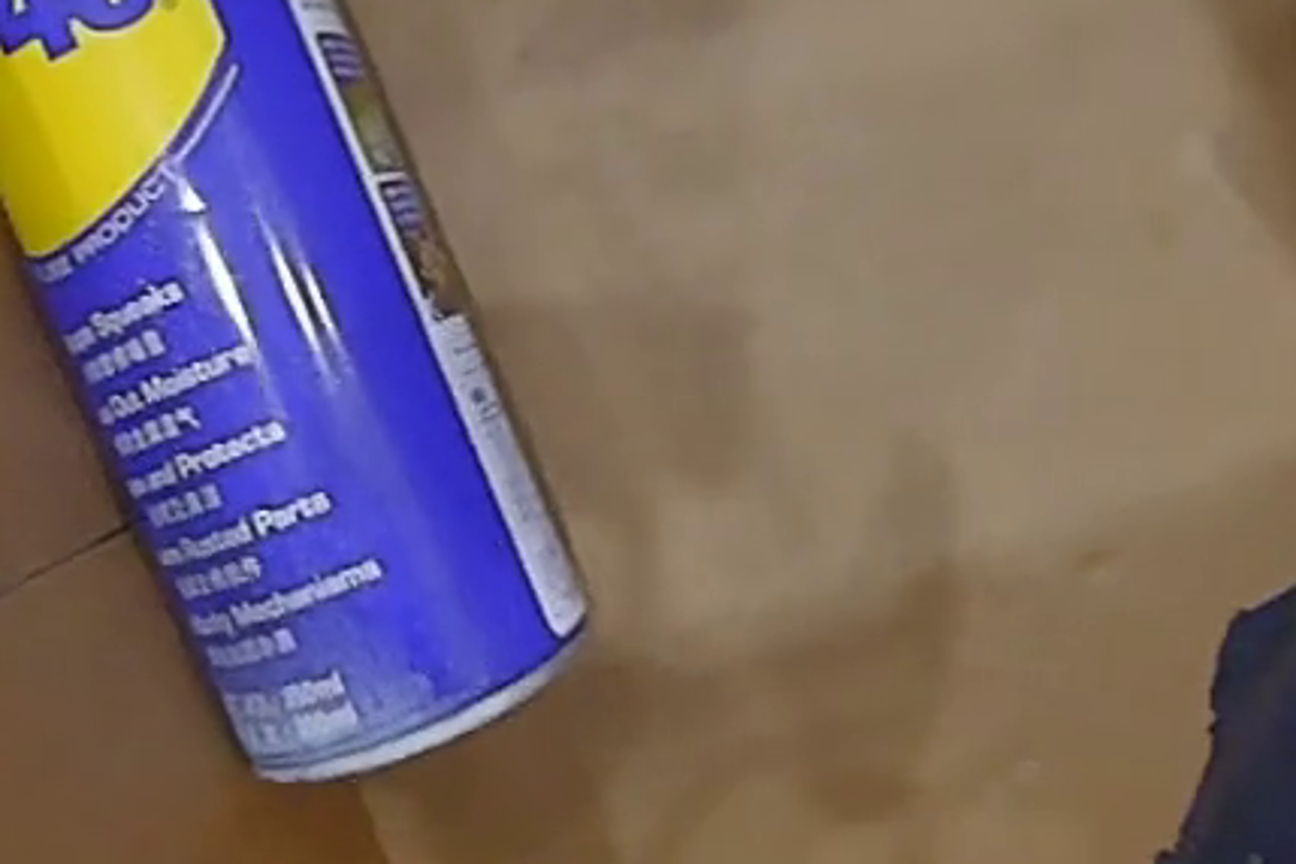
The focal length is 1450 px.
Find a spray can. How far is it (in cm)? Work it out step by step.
Position in the image: (209, 279)
Opposite edges: (19, 254), (380, 99)
Size in pixels = √((380 − 19)² + (254 − 99)²) = 393 px
Physical size ≈ 6.3 cm
Distance from the camera = focal length × physical size ÷ size in pixels = 1450 × 6.3 ÷ 393 = 23.2 cm
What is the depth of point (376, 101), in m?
0.242
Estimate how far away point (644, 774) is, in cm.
29.3
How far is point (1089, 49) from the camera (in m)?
0.252
